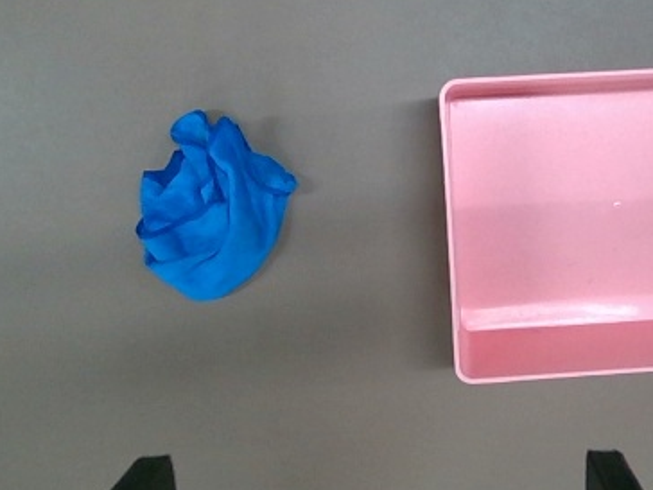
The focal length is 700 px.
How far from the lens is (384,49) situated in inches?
23.56

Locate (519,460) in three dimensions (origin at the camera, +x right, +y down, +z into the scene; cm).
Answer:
(18.6, 20.7, 65.6)

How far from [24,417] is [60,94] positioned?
0.311 m

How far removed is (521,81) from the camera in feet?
1.715

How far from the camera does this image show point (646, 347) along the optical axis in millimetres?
571

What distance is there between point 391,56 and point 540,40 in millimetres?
130

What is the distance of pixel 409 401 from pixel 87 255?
32.8 cm

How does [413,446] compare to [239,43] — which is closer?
[239,43]

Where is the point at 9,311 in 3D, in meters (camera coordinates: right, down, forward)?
(-0.291, 0.061, 0.697)

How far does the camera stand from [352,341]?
0.656 m

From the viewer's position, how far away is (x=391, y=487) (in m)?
0.680

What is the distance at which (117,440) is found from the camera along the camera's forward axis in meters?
0.710

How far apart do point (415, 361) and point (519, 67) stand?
0.285 metres

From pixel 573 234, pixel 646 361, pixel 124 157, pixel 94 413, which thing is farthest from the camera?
pixel 94 413

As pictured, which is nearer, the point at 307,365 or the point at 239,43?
the point at 239,43

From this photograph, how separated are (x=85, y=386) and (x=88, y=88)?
280 millimetres

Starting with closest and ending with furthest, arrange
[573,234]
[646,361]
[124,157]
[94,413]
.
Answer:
1. [646,361]
2. [573,234]
3. [124,157]
4. [94,413]

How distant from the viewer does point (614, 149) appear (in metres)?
0.589

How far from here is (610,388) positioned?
628mm

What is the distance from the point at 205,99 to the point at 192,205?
9.7cm

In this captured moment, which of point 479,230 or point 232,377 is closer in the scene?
point 479,230

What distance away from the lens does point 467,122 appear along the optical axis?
60.5 centimetres

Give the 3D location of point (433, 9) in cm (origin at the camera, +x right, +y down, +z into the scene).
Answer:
(9.3, -20.3, 58.5)
